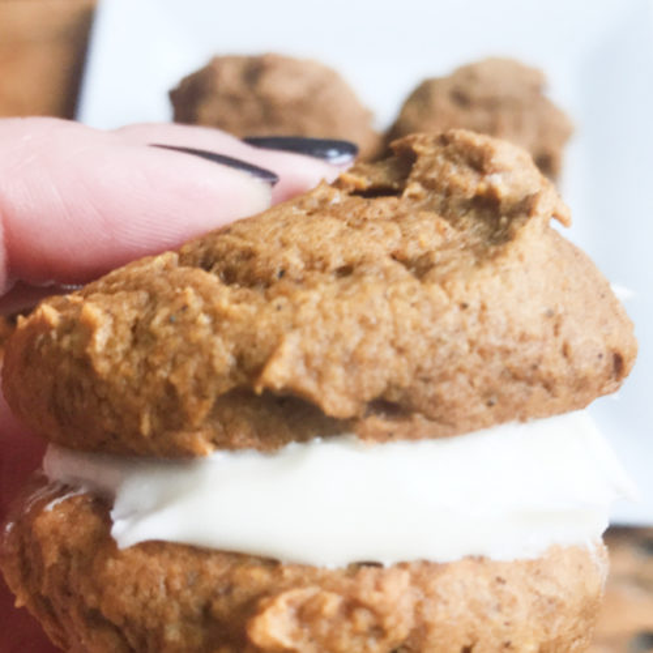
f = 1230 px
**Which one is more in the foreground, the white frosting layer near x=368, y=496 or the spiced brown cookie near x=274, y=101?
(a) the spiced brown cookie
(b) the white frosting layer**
(b)

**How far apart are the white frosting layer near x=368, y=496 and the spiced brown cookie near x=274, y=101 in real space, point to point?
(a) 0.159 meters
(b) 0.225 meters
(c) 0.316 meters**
(a)

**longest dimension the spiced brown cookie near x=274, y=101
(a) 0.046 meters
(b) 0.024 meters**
(a)

